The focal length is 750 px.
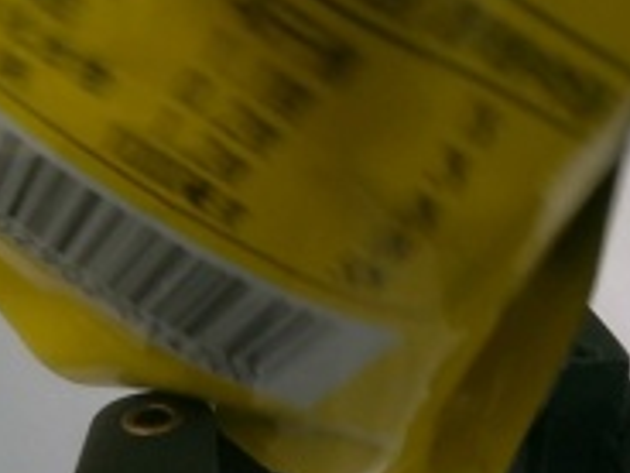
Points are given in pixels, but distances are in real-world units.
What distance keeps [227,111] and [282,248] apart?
0.01m

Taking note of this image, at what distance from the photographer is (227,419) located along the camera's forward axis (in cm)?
7.7

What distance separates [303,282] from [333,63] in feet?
0.06

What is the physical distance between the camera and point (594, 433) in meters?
0.07

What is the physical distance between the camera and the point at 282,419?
0.242ft

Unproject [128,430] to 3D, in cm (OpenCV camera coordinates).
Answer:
(-1.8, 1.8, 7.0)

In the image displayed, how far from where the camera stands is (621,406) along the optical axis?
7.4 centimetres

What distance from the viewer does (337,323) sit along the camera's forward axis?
62 mm

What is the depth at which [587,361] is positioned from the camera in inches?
2.87

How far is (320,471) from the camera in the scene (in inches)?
3.02

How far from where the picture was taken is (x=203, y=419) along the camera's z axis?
7.3cm

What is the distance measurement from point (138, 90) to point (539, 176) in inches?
1.11

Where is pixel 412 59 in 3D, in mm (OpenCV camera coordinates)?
(6, -11, 48)

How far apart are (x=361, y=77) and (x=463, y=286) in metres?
0.02

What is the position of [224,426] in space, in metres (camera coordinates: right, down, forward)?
(-0.009, 0.020, 0.077)

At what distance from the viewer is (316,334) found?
63mm
